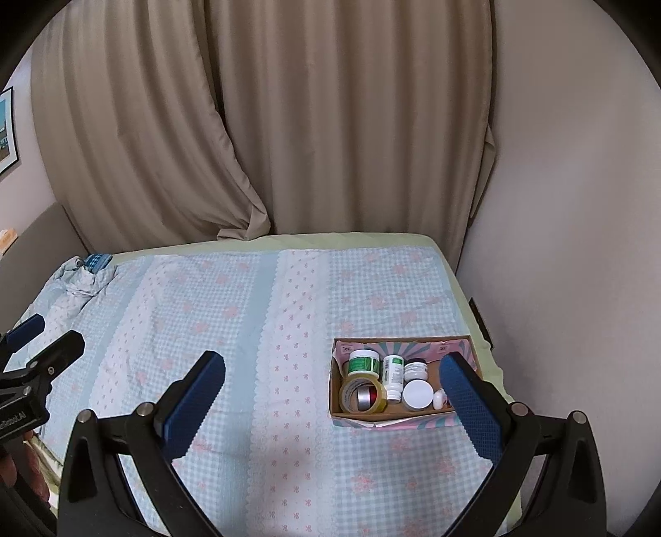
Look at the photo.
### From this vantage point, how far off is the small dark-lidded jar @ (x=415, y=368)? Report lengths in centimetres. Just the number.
51.2

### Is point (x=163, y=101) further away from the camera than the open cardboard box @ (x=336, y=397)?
yes

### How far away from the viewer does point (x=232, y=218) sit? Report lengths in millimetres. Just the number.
963

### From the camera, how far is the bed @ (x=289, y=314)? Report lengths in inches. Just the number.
27.7

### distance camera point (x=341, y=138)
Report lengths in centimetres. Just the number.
76.0

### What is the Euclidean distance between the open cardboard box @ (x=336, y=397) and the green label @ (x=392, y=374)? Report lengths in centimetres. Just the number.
13.1

